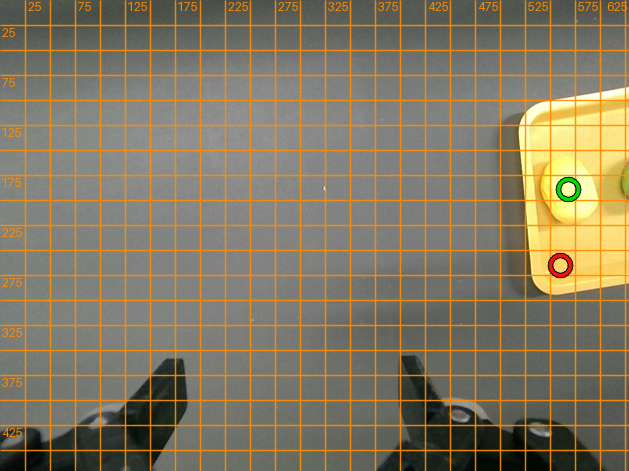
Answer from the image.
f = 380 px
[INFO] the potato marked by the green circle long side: 8 cm
